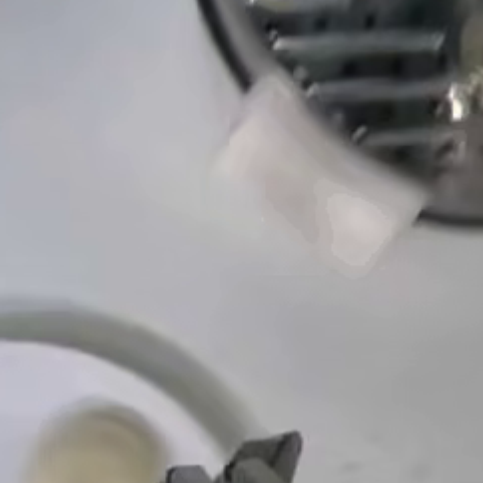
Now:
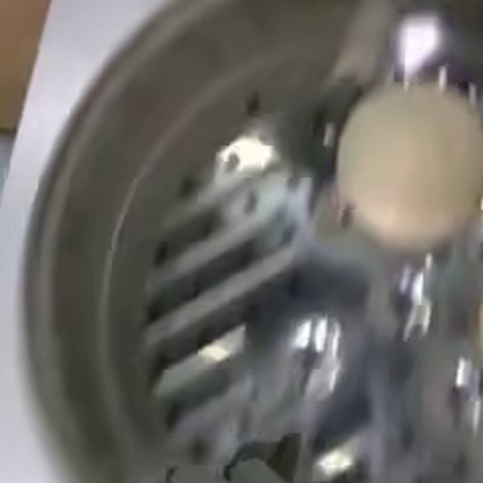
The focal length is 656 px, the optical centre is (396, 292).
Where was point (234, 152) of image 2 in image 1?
out of view
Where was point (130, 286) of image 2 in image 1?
out of view
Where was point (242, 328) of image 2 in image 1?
out of view
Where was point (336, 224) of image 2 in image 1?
out of view
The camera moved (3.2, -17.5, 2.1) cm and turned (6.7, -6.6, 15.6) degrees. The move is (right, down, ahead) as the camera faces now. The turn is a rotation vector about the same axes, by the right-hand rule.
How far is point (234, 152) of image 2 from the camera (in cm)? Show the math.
In image 1: out of view, so can't triangulate
Depth by eye ≈ 34.3 cm
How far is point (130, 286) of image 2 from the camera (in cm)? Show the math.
In image 1: out of view, so can't triangulate
Depth by eye ≈ 32.3 cm
